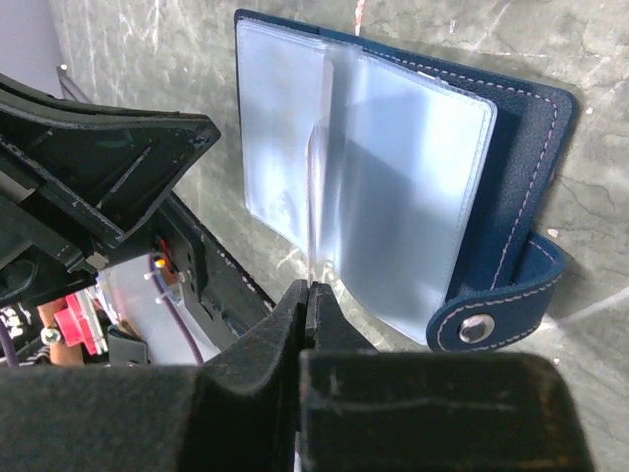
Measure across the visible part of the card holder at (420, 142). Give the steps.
Actual size ≈ 9.6 cm
Edge pixels: (358, 300), (422, 56)
Apparent size = √((422 − 358)² + (300 − 56)²) = 252 px
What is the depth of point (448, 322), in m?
0.110
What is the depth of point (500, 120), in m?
0.122
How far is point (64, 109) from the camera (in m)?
0.210
